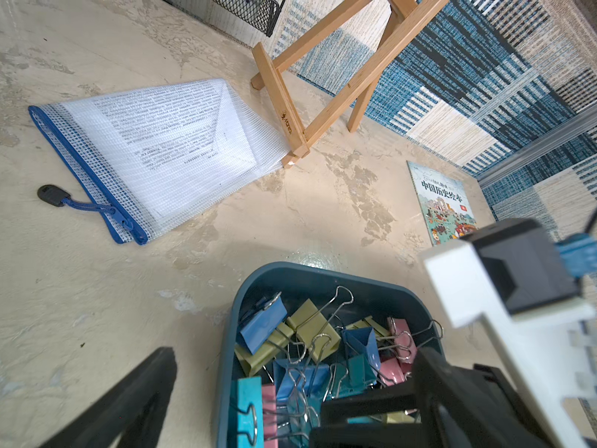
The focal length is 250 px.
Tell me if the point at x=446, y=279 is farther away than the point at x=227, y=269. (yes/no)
no
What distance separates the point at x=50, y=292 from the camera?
19.0 centimetres
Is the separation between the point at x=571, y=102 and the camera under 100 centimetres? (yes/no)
yes
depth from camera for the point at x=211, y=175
30.3 centimetres
